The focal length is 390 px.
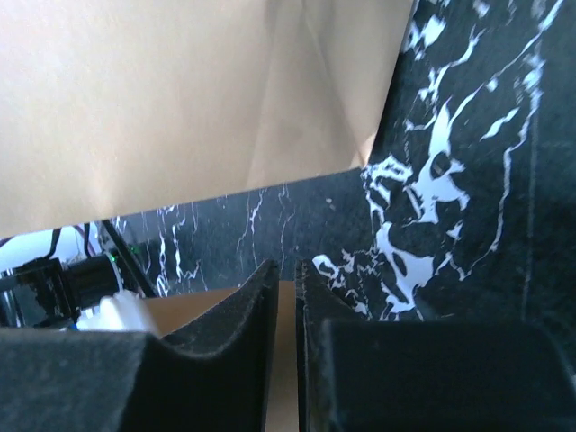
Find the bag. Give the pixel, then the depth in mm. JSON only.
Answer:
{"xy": [103, 108], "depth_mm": 119}

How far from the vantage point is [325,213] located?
179 mm

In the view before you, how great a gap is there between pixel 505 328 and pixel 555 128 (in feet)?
0.291

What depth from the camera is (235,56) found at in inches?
4.95

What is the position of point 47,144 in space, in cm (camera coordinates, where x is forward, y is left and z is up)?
(11.8, 7.1, 2.1)

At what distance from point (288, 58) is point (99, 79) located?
5.8cm

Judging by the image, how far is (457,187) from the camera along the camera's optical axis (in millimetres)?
124

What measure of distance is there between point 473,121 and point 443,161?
16 millimetres

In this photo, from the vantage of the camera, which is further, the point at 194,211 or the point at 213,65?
the point at 194,211

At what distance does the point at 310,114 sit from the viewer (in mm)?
140

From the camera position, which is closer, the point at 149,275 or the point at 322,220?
the point at 322,220

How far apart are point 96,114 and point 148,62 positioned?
0.073 feet

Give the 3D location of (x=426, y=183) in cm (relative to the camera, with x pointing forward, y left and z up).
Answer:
(13.3, -4.8, 1.1)

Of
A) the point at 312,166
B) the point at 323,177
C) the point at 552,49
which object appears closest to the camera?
the point at 552,49

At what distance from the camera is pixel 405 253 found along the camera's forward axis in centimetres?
14.7

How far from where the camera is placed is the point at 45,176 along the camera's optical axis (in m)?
0.121

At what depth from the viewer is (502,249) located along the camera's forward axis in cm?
11.7

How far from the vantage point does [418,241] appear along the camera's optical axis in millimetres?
141
